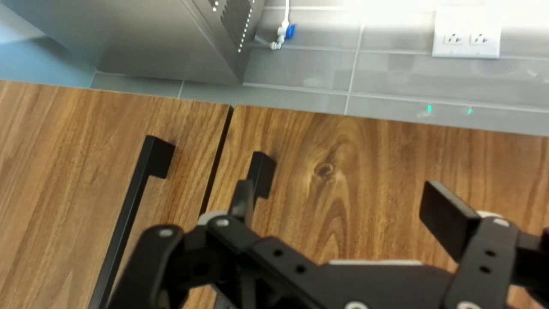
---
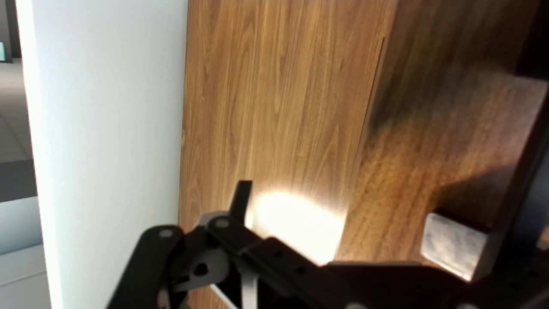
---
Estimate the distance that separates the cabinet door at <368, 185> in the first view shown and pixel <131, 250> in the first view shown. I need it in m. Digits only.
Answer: 0.220
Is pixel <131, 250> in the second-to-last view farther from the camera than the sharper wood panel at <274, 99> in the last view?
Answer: No
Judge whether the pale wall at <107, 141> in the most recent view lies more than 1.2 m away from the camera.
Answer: No
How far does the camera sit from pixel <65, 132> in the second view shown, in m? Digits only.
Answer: 0.686
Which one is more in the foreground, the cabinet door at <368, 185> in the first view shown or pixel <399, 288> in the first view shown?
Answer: pixel <399, 288> in the first view shown
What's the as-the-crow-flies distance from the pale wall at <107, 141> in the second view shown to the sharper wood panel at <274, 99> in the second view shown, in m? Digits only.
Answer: 0.433
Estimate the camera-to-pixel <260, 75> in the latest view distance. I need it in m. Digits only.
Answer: 0.615
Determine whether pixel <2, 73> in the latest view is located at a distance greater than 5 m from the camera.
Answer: No
